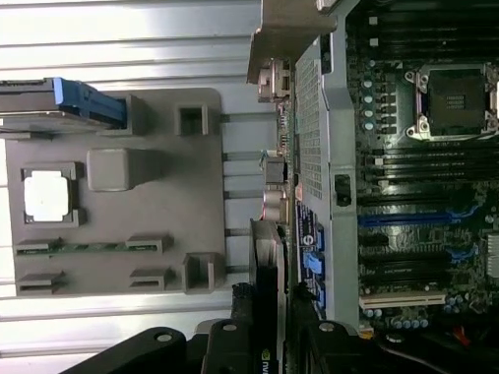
**Question:** what depth is the gpu located at x=269, y=263 at
**Answer:** Roughly 144 mm.

**Question:** camera to the point at x=261, y=130 distance pls
**Answer:** I'd say 405 mm.

**Question:** checking depth order, the point at x=347, y=274 or the point at x=47, y=344 nearer the camera?
**Answer:** Pretty sure it's the point at x=347, y=274.

**Question:** Give me the range from the camera to the point at x=99, y=294.
**Answer:** I'd say 409 mm.

**Question:** What's the distance between the gpu located at x=269, y=263 and the point at x=261, y=130?
**Answer:** About 275 mm, straight-line.

**Question:** Measure how far the point at x=99, y=294 and the point at x=57, y=192 are from each other.
**Answer:** ~115 mm

